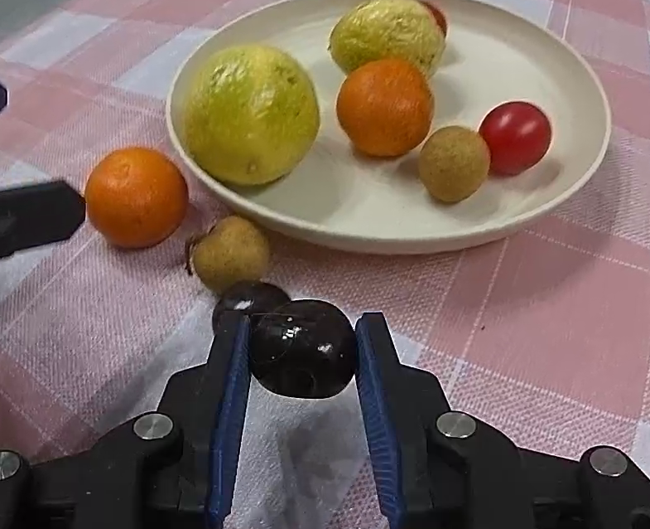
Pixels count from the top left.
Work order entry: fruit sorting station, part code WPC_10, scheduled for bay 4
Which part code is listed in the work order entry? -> WPC_10
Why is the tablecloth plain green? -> It isn't; it's checked in pink and white.
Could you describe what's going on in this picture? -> A black gripper with blue pads is closed around a shiny, dark round fruit above a checked tablecloth. Behind it, a pale plate holds an assortment of round fruits in yellow-green, orange, brown and red. A few more pieces sit on the cloth beside the plate.
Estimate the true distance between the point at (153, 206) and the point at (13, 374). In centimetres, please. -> 8.1 cm
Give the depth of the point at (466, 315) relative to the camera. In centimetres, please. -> 16.4 cm
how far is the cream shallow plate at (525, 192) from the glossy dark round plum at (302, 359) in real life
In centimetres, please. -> 12.3 cm
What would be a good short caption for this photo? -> Robot gripper picking up fruit beside a plate
